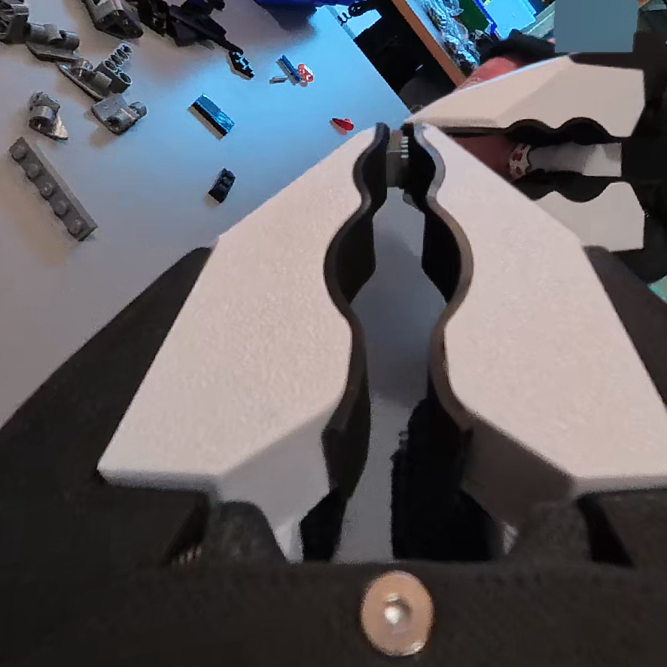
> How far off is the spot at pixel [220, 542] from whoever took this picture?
Approximately 2.5in
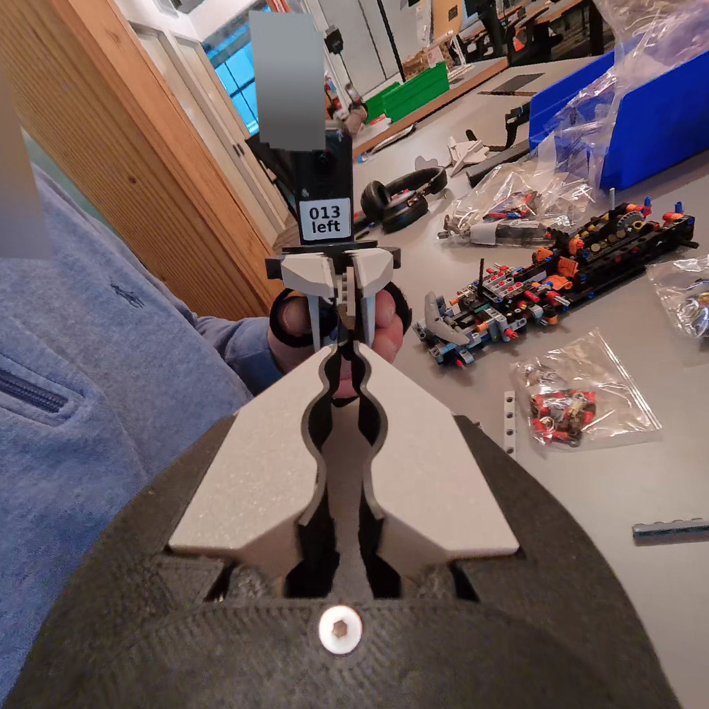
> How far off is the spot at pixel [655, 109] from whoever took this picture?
Approximately 16.0in
